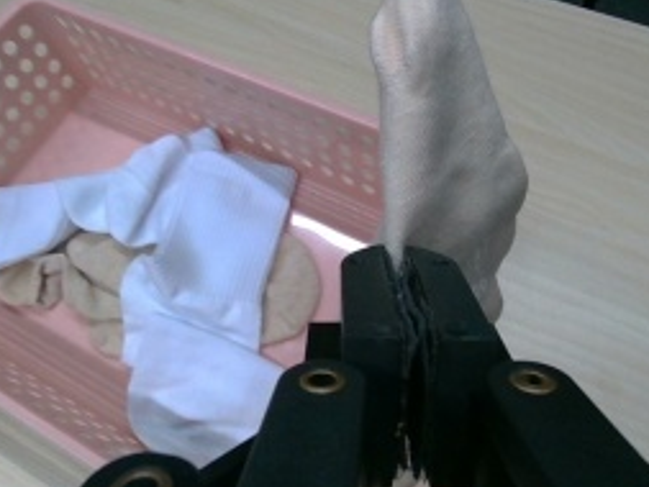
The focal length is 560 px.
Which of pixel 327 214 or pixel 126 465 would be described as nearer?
pixel 126 465

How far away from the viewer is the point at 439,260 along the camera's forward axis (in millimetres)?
106

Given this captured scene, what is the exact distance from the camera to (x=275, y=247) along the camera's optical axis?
344 mm

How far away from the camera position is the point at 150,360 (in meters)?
0.318

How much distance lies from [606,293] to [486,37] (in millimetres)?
211

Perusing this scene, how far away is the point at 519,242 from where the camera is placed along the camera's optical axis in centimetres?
34.7

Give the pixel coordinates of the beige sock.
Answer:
(442, 132)

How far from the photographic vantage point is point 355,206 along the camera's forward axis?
0.364 meters

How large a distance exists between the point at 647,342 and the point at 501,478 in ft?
0.969

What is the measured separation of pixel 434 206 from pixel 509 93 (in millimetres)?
309

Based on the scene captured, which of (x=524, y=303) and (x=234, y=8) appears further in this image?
(x=234, y=8)

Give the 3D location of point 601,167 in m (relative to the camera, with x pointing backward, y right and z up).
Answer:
(-0.362, 0.183, 0.050)

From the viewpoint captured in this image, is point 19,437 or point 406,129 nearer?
point 406,129

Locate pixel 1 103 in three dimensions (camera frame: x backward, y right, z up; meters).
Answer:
(-0.375, -0.212, 0.092)

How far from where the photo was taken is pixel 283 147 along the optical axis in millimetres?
359

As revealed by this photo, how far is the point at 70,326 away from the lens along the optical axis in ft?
1.153

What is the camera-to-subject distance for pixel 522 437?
0.195 feet

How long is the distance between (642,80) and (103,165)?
0.387m
